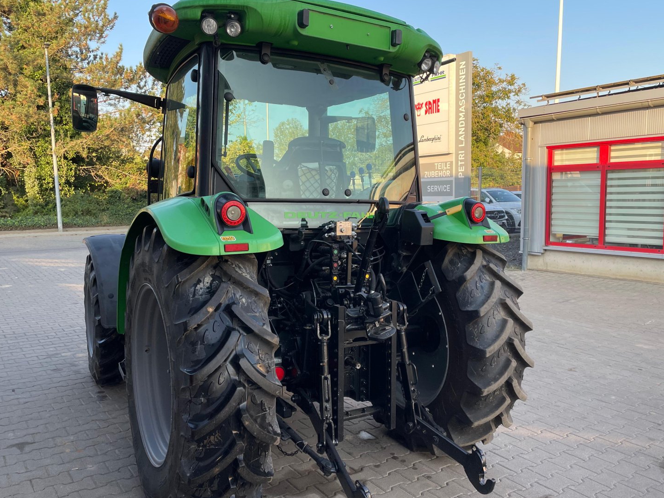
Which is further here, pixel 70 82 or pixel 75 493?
pixel 70 82

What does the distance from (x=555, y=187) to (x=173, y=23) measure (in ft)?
33.1

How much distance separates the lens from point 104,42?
28553mm

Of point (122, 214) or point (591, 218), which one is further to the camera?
point (122, 214)

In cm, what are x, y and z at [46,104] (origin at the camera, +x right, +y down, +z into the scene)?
(-1335, -673, 2617)

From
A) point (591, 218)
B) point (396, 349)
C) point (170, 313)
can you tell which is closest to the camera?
point (170, 313)

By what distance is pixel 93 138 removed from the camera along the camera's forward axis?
26934 mm

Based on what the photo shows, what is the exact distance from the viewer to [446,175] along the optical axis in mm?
10085

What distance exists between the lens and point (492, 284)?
3201mm

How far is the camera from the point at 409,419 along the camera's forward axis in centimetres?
311

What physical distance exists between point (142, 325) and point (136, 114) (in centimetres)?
2606

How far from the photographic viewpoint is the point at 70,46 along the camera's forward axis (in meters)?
27.4

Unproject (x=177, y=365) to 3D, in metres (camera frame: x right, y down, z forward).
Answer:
(-0.68, 0.51, 2.45)

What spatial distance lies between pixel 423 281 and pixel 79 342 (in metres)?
4.89

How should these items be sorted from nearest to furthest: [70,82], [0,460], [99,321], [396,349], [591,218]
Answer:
[396,349] → [0,460] → [99,321] → [591,218] → [70,82]

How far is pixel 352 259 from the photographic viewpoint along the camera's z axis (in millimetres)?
3084

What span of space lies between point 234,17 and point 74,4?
29.4 meters

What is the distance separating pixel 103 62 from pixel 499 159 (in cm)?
1954

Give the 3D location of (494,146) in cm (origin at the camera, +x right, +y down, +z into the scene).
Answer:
(841, -530, 2845)

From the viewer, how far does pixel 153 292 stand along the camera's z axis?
111 inches

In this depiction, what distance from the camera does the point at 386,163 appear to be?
362 cm

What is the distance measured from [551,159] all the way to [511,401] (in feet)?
30.1

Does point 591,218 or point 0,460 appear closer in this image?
point 0,460
